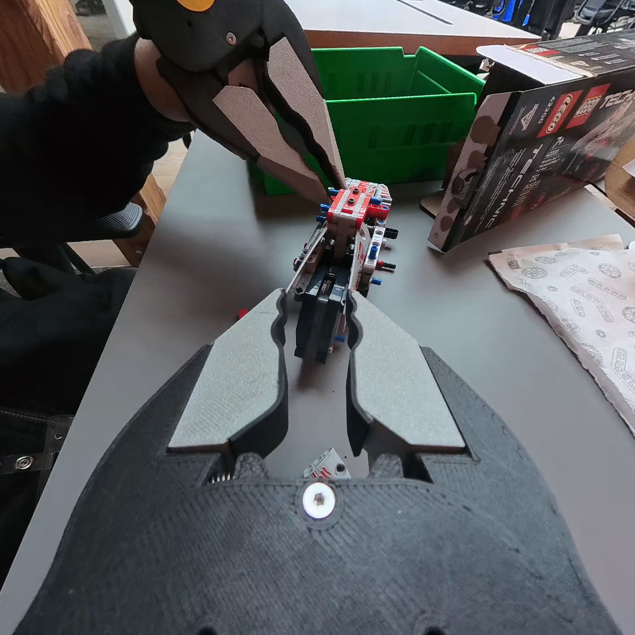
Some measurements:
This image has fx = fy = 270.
Is the gap between the camera and the green bin at 395,116 smaller than 24 centimeters? (Y/N)
Answer:
N
So how much further back is the opened lego box at 536,144 than the model at 347,237, then? Tell me briefly.
Answer:
Looks like 5.1 centimeters.
So how far is the green bin at 395,116 from the torn paper bag at 584,302? Tell me briefly.
Answer:
It comes to 26.5 centimeters.
I'd like to know the distance between the opened lego box at 536,144 and the model at 347,237. Tell me briefly.
Answer:
Roughly 20.6 centimeters.
